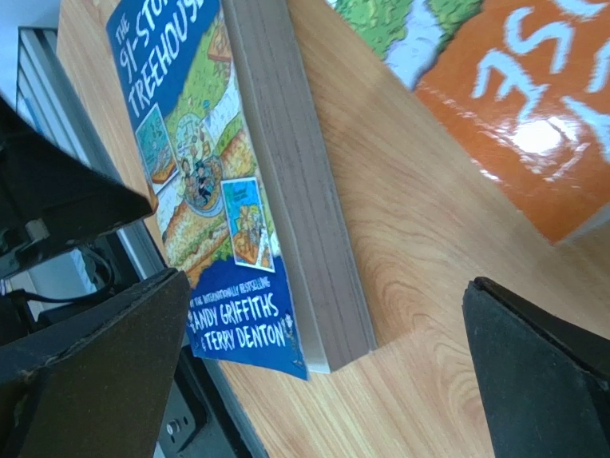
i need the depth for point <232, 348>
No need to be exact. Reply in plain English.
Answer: The scene depth at point <232, 348> is 26 cm.
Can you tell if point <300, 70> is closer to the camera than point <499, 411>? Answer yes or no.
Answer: no
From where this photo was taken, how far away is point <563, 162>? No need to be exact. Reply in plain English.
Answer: Point <563, 162> sits 11 cm from the camera.
